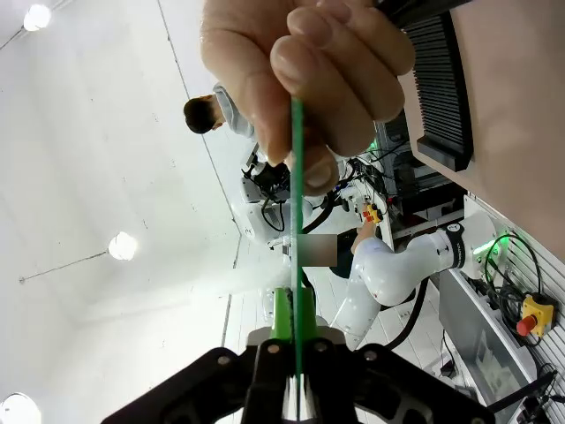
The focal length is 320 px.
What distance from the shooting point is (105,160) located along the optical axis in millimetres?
4521

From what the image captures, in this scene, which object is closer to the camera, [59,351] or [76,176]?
[59,351]

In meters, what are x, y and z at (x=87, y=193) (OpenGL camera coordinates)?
(-3.339, 0.426, -4.719)

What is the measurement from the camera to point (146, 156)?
462.4 cm

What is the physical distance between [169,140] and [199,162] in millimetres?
592

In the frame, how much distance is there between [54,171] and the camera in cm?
438.4

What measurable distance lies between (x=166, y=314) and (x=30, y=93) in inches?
165.35

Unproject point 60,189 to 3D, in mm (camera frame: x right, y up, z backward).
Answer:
(-3829, 505, -4515)

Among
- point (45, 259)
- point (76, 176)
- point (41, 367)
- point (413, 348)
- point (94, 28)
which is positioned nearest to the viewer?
point (413, 348)

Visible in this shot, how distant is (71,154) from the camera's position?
4.35m

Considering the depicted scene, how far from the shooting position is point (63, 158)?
14.258 ft

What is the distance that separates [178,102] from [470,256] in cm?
449.3

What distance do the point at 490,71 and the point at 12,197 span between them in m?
5.26

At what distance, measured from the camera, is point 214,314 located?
3946 mm

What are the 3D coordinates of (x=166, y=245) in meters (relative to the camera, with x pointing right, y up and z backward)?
(-2.092, -0.469, -5.423)

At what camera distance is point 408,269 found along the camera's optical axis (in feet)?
2.42

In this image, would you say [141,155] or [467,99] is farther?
[141,155]

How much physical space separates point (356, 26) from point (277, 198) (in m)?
0.66

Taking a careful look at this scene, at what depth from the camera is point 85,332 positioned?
4.03m

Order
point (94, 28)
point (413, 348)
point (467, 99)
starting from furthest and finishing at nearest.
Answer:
point (94, 28), point (413, 348), point (467, 99)

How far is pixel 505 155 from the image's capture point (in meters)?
0.44

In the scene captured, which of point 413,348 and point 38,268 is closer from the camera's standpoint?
point 413,348

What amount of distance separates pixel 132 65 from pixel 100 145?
1.36m
